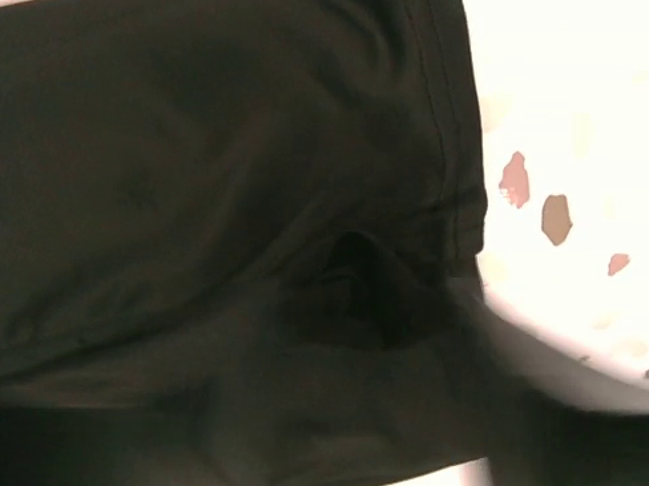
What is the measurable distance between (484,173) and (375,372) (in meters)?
0.083

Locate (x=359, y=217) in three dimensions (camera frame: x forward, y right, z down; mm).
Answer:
(182, 12, -9)

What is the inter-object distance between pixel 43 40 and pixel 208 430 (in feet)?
0.447

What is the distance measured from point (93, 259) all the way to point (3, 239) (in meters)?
0.028

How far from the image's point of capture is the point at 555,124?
178 mm

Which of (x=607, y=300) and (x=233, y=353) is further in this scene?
(x=607, y=300)

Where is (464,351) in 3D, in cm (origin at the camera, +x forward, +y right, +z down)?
(10.8, 2.9, 2.3)

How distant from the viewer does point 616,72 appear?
17.4cm

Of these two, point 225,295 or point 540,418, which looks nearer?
point 540,418

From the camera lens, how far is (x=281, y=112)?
0.169m

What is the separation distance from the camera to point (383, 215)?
182mm

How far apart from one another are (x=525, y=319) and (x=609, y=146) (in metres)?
0.073

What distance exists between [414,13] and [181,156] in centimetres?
8.7

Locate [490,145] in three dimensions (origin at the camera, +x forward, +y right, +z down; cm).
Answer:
(18.0, 5.8, -3.4)

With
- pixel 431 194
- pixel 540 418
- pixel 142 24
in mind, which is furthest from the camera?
pixel 431 194

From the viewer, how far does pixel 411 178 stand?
17.8 centimetres

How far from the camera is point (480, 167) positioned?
178 millimetres

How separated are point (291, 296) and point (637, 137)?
0.457 ft

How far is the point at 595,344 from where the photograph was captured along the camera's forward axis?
20.9 cm

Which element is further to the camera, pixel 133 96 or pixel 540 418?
pixel 133 96

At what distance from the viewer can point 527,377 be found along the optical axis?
7.6 cm

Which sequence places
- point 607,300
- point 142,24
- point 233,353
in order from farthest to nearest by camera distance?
point 607,300 > point 142,24 > point 233,353

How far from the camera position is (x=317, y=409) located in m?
0.198
